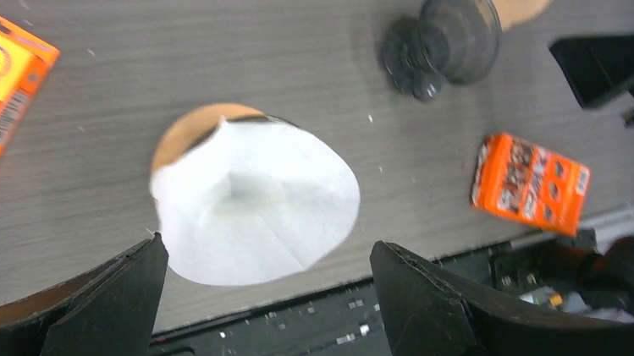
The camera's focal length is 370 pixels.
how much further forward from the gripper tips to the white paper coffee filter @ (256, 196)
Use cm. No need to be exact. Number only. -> 6
